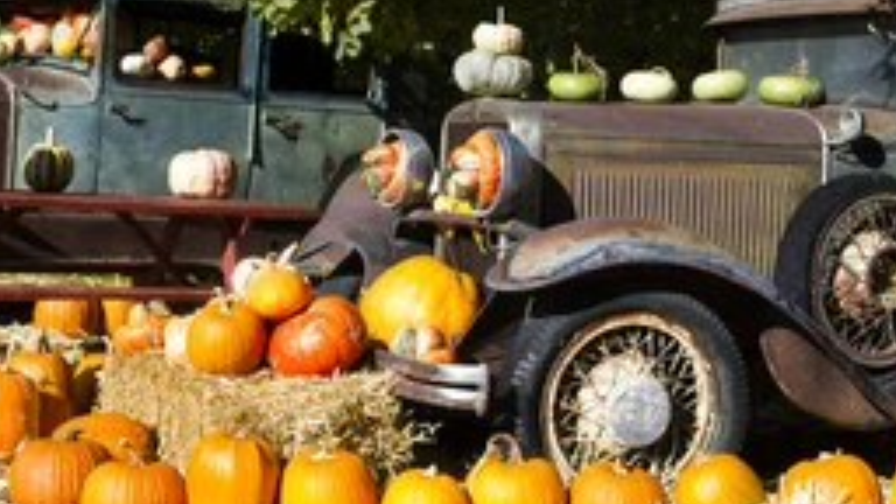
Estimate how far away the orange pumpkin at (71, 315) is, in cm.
932.8
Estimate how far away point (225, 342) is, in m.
6.289
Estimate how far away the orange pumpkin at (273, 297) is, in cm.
651.2
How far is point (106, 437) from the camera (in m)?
6.277
